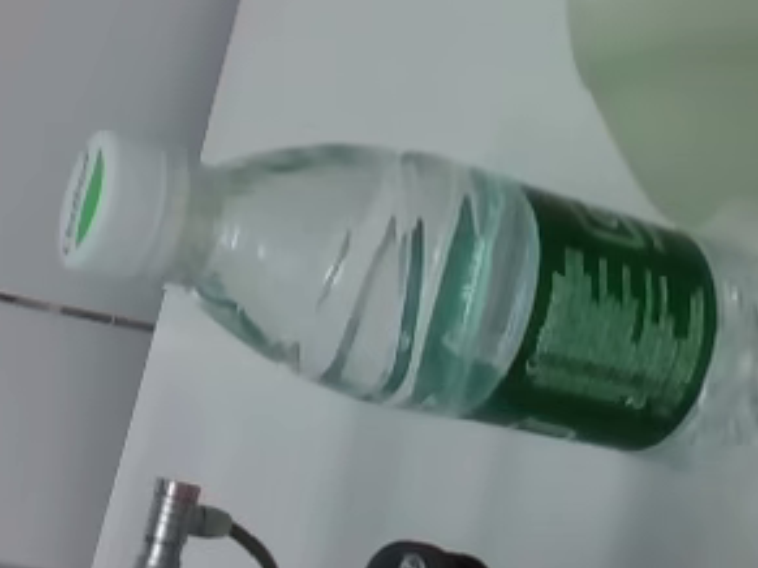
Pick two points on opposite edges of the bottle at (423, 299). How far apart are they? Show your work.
Physical size ≈ 5.7 cm
Opposite edges: (404, 405), (449, 162)
Size in the image = √((449 - 404)² + (405 - 162)²) = 247 px
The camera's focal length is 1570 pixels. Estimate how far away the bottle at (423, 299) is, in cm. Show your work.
Distance = focal length · physical size / size in the image = 1570 · 5.7 / 247 = 36.2 cm
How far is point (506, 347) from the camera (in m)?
0.355
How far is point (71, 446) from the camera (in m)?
0.834
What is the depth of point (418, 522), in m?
0.537
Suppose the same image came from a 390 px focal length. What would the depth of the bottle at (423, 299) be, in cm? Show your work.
Distance = focal length · physical size / size in the image = 390 · 5.7 / 247 = 9.0 cm
